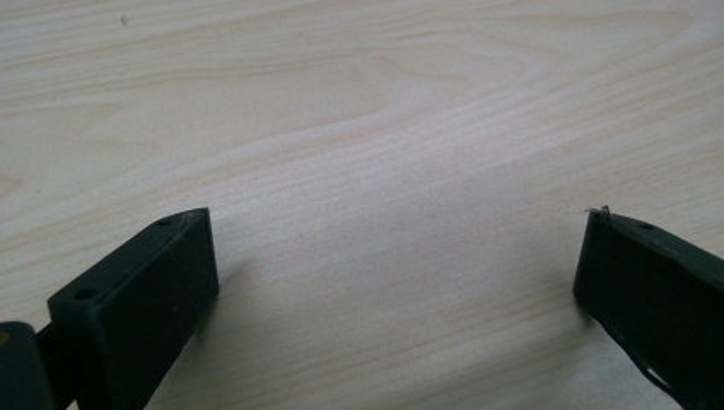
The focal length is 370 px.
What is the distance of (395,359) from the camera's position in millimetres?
92

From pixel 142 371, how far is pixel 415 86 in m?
0.112

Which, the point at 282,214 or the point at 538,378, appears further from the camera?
the point at 282,214

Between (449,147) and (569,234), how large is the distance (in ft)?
0.141

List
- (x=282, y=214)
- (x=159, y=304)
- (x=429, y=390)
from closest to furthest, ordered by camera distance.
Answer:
(x=159, y=304), (x=429, y=390), (x=282, y=214)

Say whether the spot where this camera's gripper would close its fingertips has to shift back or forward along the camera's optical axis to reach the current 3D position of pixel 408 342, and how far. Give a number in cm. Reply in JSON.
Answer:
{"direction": "back", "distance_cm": 2.0}

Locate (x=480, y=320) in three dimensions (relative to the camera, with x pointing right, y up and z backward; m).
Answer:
(0.031, -0.030, -0.095)

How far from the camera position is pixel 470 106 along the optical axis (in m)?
0.126

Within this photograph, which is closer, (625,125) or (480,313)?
(480,313)

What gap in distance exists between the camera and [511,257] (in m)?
0.102

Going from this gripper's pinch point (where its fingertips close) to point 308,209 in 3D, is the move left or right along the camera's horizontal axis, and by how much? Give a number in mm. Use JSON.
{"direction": "left", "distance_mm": 26}

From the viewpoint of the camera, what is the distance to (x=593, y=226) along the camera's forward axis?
80mm

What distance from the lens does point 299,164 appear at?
0.116m

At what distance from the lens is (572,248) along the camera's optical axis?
10.3 centimetres

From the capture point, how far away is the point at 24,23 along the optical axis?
0.481 ft

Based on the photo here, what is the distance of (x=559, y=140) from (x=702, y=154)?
0.145ft

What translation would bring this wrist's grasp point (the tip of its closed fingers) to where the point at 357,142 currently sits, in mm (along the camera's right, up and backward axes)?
(-11, 28, -6)

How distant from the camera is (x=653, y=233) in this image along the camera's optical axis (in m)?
0.072

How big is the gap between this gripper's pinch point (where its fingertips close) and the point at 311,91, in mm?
57

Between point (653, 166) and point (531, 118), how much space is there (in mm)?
39

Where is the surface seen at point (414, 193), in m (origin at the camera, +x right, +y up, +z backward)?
(0.016, 0.003, -0.111)

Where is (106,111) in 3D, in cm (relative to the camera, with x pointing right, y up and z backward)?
(-8.8, 3.2, -12.7)

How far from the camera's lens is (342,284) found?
0.100m

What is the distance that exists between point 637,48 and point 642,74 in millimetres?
13

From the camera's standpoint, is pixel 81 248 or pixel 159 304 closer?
pixel 159 304

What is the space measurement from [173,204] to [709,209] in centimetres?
15.8

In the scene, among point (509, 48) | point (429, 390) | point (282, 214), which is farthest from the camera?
point (509, 48)
